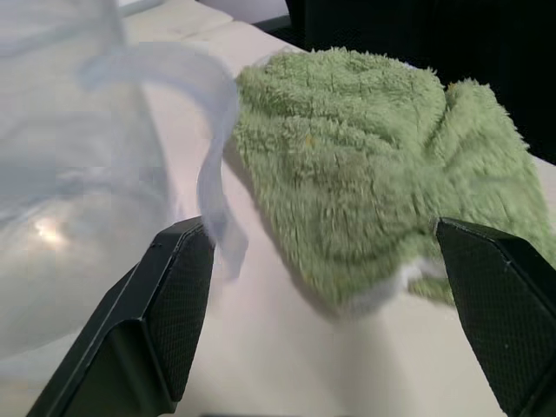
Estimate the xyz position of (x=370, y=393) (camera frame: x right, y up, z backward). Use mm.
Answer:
(31, -60, -109)

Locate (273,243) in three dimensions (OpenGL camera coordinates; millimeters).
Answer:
(-1, -15, -146)

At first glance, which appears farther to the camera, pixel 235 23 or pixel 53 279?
pixel 235 23

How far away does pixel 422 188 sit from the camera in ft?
0.41

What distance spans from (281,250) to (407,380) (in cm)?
6.5

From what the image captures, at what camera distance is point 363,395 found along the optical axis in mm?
108

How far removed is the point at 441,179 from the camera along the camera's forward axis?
129mm

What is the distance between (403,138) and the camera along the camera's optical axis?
15.1cm

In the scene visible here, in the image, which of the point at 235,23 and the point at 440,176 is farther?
the point at 235,23

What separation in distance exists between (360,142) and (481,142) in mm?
56

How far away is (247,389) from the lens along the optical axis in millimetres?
109

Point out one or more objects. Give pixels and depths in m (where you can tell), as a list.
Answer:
- green cloth [374, 174]: 0.126 m
- clear container [86, 157]

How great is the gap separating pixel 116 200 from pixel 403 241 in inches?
5.17

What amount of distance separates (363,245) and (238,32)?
265 mm

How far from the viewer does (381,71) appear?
0.18 meters

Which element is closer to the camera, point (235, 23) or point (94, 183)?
point (94, 183)

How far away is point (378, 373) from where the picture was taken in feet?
0.37

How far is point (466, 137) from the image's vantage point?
155mm
